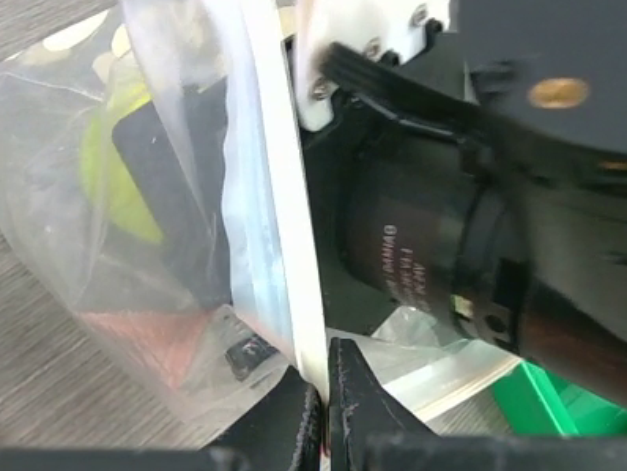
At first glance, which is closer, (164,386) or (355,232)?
(355,232)

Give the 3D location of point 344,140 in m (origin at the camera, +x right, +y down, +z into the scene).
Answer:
(0.008, -0.024, 0.158)

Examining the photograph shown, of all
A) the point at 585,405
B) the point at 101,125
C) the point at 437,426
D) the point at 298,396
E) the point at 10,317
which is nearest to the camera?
the point at 298,396

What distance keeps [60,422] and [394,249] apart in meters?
0.20

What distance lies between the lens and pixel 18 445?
266 millimetres

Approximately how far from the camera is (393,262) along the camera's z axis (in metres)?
0.15

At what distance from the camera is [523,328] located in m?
0.13

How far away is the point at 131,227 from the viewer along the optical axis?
0.28 meters

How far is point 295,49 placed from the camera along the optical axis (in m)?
0.14

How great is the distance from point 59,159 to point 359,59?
0.20 metres

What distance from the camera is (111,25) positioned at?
0.32m

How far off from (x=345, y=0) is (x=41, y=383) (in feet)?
0.72

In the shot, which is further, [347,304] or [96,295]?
[96,295]

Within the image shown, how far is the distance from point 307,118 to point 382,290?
0.05 meters

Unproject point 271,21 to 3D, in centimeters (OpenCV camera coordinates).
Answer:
(-0.7, -3.6, 10.7)

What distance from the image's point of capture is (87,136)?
11.87 inches

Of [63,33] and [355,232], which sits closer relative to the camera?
[355,232]

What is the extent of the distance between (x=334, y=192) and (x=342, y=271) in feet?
0.08

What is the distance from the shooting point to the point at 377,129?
0.16 metres

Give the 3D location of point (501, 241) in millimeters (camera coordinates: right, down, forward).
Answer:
(42, 1, 135)

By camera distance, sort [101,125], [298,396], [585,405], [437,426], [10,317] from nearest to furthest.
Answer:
[298,396]
[10,317]
[101,125]
[437,426]
[585,405]

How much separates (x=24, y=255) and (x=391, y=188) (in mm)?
200

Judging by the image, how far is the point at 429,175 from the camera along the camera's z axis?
14.9 cm
